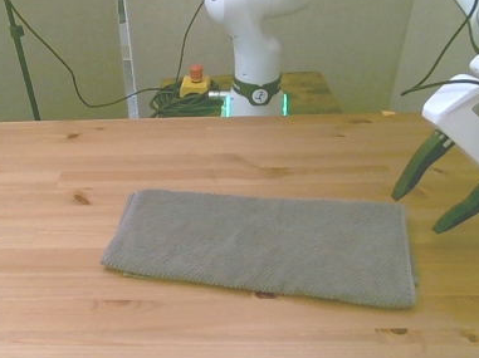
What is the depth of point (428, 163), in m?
0.618
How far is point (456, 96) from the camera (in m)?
0.577
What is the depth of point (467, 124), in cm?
59.3
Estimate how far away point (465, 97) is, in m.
0.574
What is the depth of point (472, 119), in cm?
59.1
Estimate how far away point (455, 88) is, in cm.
58.7
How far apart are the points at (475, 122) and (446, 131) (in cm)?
3.4
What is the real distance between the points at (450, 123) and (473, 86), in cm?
4.9
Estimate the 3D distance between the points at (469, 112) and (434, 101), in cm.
4.0
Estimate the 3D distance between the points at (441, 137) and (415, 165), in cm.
4.7
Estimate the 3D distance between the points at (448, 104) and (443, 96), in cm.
1.9
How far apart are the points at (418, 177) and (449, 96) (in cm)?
10.7
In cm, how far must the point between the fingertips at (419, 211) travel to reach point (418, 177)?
6.0
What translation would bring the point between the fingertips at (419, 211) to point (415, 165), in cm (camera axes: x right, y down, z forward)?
-1.7, -6.2, -2.7
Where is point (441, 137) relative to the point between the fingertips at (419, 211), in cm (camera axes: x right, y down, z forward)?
0.3, -9.7, -5.2
